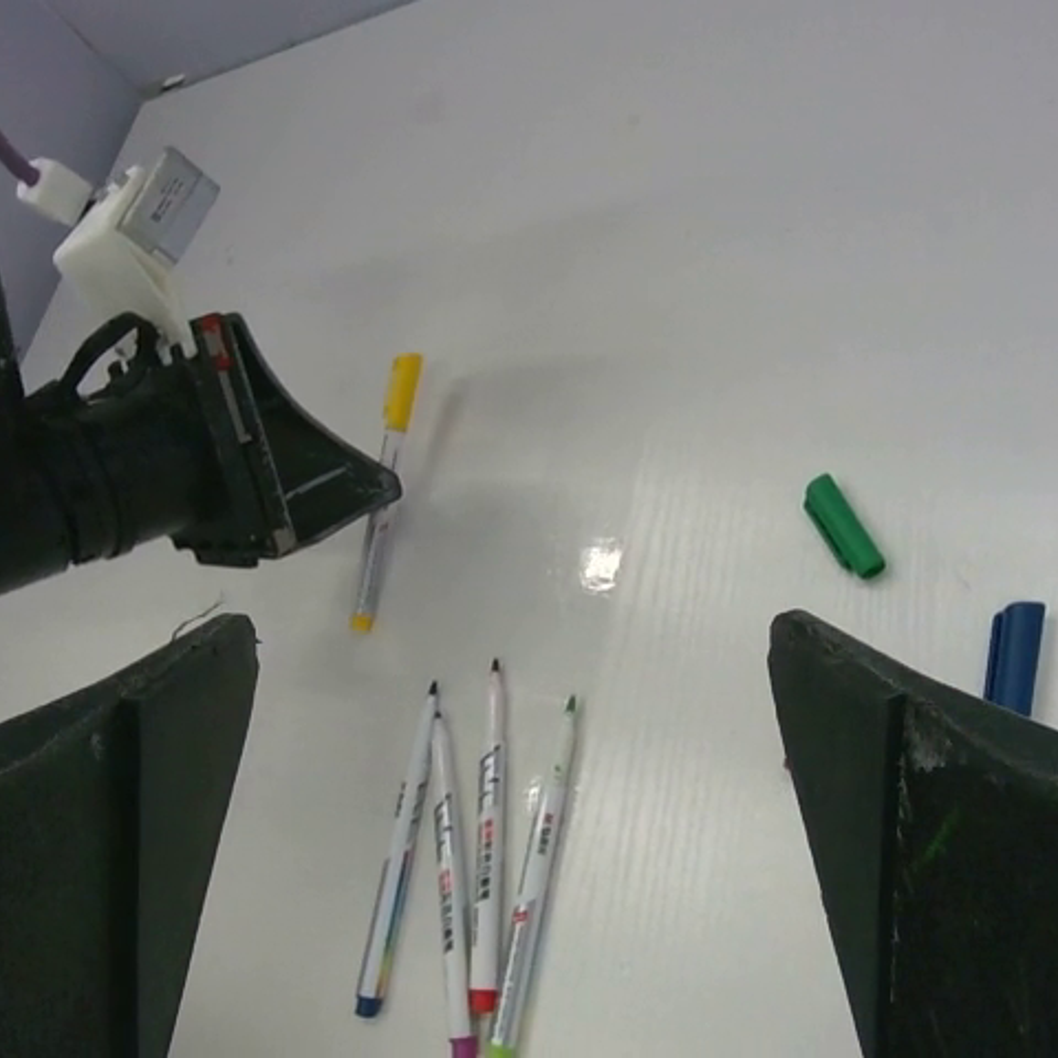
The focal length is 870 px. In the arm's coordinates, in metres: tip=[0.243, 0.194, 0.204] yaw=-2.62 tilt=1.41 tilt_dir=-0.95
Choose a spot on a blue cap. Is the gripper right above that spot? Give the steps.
Blue cap: pixel (1015, 649)
Where the gripper would land: (792, 814)
Error right in the picture ≈ 0.079 m
Error up in the picture ≈ 0.041 m
Picture right, in the arm's axes = (cos(yaw), sin(yaw)) = (cos(-2.62), sin(-2.62)) = (-0.867, -0.498)
Picture up, in the arm's axes = (-sin(yaw), cos(yaw)) = (0.498, -0.867)
Move = error right * picture right + error up * picture up = 0.079 * (-0.867, -0.498) + 0.041 * (0.498, -0.867) = (-0.048, -0.075) m
Goal = tip + move = (0.243, 0.194) + (-0.048, -0.075) = (0.195, 0.119) m
Distance to move = sqrt((-0.048)^2 + (-0.075)^2) = 0.089 m
Lined up (within 0.02 m)? 0.089 >= 0.02, so no
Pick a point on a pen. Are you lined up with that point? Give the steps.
Pen: pixel (386, 913)
Where the gripper would land: (792, 814)
Error right in the picture ≈ -0.165 m
Error up in the picture ≈ -0.025 m
Picture right, in the arm's axes = (cos(yaw), sin(yaw)) = (cos(-2.62), sin(-2.62)) = (-0.867, -0.498)
Picture up, in the arm's axes = (-sin(yaw), cos(yaw)) = (0.498, -0.867)
Move = error right * picture right + error up * picture up = -0.165 * (-0.867, -0.498) + (-0.025) * (0.498, -0.867) = (0.131, 0.104) m
Goal = tip + move = (0.243, 0.194) + (0.131, 0.104) = (0.374, 0.298) m
Distance to move = sqrt(0.131^2 + 0.104^2) = 0.167 m
Lined up (within 0.02 m)? 0.167 >= 0.02, so no
